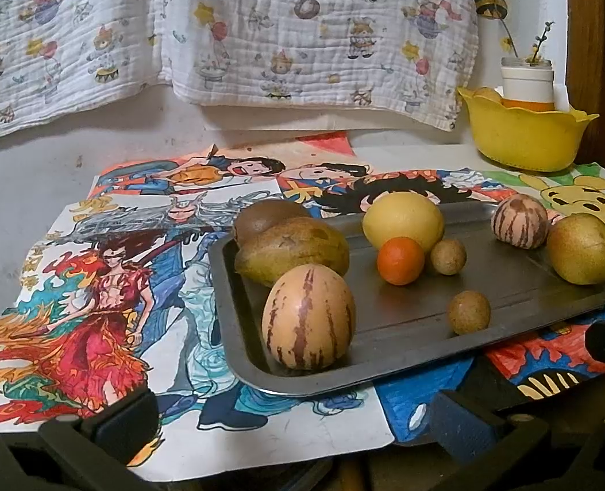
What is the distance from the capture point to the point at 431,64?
592mm

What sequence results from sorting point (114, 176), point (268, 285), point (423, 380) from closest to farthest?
point (423, 380) < point (268, 285) < point (114, 176)

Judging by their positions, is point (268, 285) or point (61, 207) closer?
point (268, 285)

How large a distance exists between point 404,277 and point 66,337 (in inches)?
9.43

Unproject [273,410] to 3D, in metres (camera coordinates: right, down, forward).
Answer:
(-0.014, 0.080, 0.194)

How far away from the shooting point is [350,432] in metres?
0.183

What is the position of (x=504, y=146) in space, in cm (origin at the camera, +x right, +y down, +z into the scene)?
(28.5, -14.6, 54.4)

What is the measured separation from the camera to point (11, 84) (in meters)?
0.495

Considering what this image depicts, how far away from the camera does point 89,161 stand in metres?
0.589

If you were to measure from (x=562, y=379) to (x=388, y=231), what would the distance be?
0.163m

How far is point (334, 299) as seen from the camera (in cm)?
20.9

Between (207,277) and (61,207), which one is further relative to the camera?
(61,207)

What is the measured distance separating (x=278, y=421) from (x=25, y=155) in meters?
0.607

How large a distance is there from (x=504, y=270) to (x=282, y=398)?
0.697ft

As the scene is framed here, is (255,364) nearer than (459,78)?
Yes

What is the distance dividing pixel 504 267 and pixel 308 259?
167mm

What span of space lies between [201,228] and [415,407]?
26.9 centimetres

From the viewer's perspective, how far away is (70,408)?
0.636 feet

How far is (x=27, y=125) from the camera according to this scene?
1.725 feet

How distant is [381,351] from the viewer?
0.235 m

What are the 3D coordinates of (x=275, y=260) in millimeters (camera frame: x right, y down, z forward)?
(-17, 9, 269)

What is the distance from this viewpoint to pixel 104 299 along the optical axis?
0.298 metres

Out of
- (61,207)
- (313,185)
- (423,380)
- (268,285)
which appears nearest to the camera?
(423,380)
